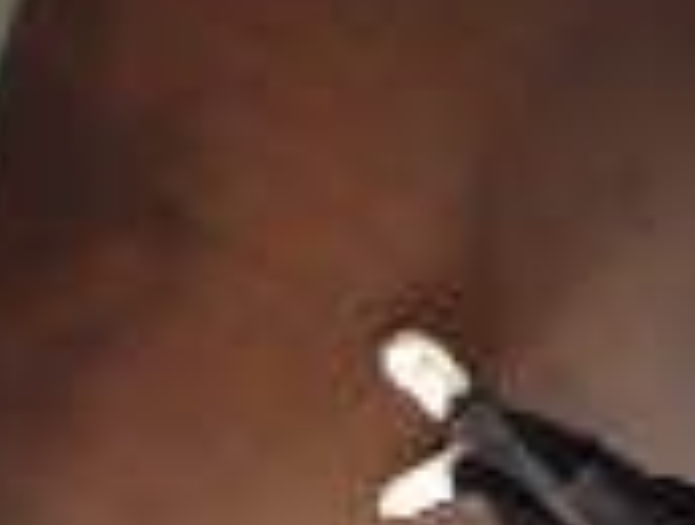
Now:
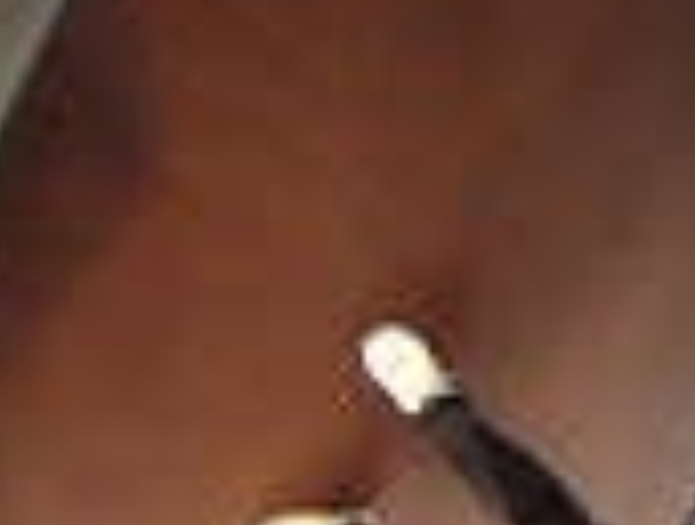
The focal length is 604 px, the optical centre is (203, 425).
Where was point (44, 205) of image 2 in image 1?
[69, 247]
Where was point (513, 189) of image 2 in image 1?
[515, 186]
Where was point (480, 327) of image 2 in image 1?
[503, 324]
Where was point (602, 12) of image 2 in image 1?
[579, 3]
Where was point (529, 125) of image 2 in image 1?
[522, 122]
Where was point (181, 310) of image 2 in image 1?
[206, 333]
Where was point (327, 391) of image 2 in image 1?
[352, 402]
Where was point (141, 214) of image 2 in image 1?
[159, 246]
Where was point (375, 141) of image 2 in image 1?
[372, 156]
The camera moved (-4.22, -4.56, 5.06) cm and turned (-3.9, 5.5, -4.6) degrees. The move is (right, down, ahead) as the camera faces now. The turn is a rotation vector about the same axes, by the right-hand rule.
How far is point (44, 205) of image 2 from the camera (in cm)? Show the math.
Same point in image 1: (69, 247)
Lens distortion: too large to triangulate
Depth by eye ≈ 79.8 cm
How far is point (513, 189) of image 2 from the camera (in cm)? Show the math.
Same point in image 1: (515, 186)
Lens distortion: too large to triangulate
Depth by eye ≈ 101.8 cm
